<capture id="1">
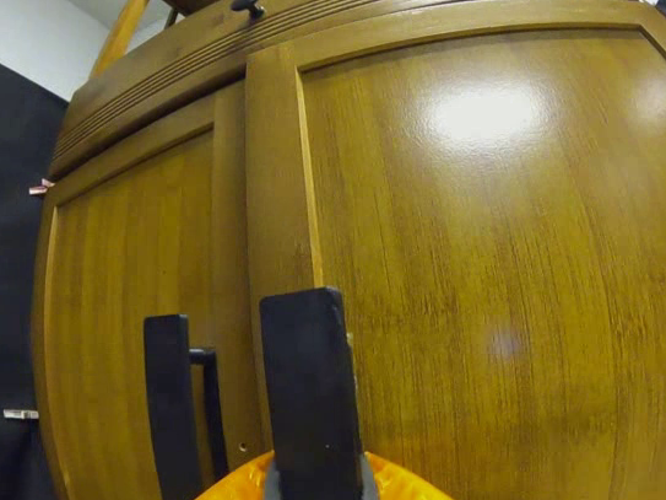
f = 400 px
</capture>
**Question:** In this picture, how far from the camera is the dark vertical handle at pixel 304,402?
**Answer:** 0.116 meters

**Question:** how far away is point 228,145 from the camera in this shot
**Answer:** 0.222 meters

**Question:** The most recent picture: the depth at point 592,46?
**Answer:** 0.141 meters

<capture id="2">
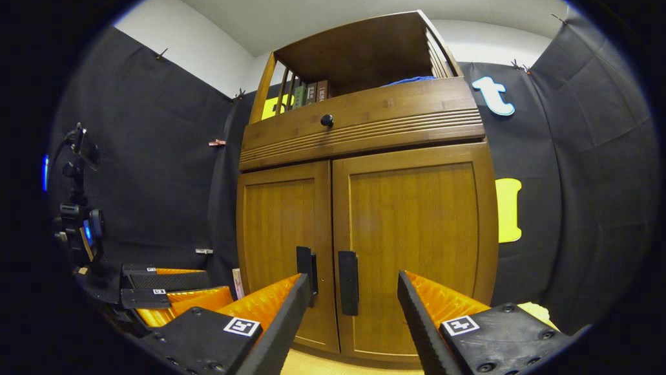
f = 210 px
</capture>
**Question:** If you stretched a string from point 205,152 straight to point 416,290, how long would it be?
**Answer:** 1.246 meters

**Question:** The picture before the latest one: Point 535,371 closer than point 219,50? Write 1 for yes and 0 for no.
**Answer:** 1

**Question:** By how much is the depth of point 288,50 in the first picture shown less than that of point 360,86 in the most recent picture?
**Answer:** 0.579 meters

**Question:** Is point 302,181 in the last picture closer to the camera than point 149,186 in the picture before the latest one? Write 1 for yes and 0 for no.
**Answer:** 0

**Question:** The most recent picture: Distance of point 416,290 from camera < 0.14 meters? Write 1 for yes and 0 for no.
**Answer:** 1

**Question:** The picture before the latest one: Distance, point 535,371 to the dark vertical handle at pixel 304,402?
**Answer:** 0.084 meters

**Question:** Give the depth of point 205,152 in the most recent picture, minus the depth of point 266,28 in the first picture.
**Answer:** 0.775 meters

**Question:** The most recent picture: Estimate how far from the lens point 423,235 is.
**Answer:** 0.283 meters

